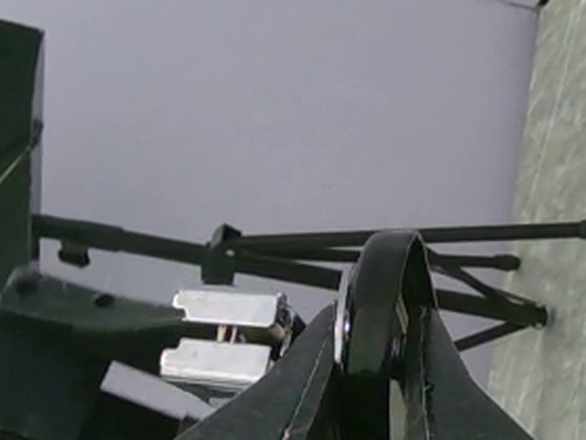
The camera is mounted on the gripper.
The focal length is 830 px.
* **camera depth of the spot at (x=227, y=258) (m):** 0.690
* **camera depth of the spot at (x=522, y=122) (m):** 0.964
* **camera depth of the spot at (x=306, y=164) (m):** 0.938
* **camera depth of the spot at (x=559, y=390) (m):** 0.676
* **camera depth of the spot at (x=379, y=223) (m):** 0.924
